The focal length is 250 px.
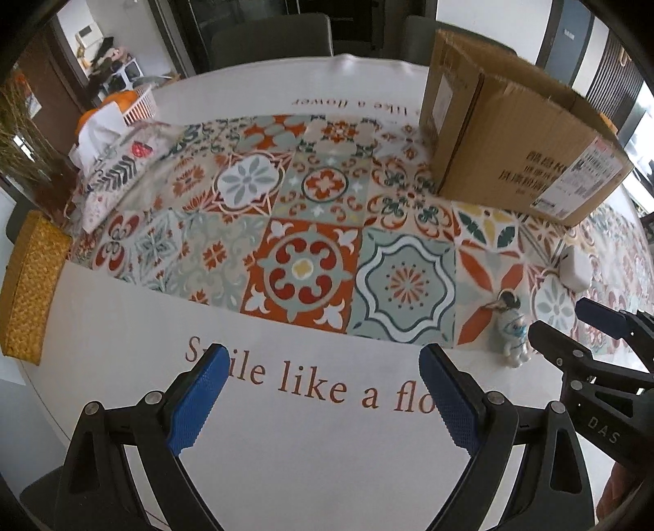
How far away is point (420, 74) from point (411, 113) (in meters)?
0.202

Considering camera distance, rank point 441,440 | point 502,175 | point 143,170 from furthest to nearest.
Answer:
point 143,170 → point 502,175 → point 441,440

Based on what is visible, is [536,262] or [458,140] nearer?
[458,140]

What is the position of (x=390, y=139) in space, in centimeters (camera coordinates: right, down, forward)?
(8.5, -17.9, 28.1)

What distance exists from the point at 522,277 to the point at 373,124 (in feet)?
0.882

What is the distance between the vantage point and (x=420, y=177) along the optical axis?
253mm

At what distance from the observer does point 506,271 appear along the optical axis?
0.672 feet

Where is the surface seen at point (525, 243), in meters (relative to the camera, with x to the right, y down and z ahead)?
(0.226, -0.038, 0.214)

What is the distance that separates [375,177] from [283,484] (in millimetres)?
312

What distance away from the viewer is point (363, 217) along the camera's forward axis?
0.237 m

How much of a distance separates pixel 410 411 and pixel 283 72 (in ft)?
1.967

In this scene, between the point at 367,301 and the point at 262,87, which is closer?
the point at 367,301

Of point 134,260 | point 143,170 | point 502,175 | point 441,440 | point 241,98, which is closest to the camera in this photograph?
point 441,440

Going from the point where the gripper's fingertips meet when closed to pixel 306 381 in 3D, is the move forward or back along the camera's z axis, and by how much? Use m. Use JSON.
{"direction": "forward", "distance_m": 0.056}

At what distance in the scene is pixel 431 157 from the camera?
10.35 inches

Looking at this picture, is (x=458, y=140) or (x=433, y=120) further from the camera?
(x=433, y=120)

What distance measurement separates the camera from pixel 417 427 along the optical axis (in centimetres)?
16.5

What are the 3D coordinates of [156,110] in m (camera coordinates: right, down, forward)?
(-0.405, -0.405, 0.402)

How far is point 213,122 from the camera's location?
0.334 meters

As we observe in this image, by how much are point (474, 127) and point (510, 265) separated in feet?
0.468

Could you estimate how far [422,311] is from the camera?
199 millimetres

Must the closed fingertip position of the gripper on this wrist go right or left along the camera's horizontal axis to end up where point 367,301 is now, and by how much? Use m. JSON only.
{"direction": "right", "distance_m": 0.036}

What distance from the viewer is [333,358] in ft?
0.630

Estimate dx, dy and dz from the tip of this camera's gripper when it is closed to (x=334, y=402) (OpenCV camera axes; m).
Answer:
(0.009, 0.062, 0.048)

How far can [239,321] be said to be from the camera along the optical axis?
8.19 inches

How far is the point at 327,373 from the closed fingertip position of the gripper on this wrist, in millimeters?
70

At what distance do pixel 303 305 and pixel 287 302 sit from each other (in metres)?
0.014
